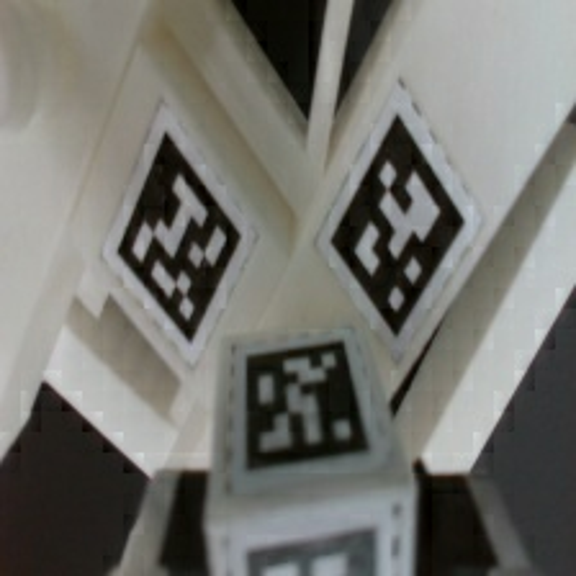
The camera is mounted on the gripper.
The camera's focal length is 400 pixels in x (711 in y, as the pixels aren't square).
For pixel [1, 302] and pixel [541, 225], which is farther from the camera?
pixel [541, 225]
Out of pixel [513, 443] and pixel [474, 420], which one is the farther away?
pixel [513, 443]
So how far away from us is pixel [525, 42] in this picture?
8.0cm
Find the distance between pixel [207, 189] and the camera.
8.9cm
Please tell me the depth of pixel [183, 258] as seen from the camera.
9.3cm
